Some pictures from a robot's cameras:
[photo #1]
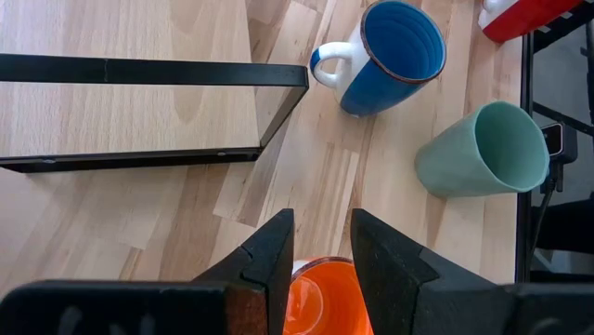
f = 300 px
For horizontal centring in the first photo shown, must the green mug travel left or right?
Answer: Left
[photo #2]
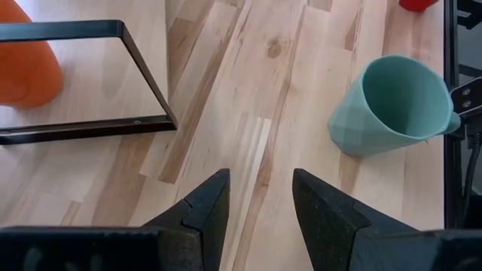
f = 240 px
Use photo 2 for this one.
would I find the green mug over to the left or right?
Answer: Right
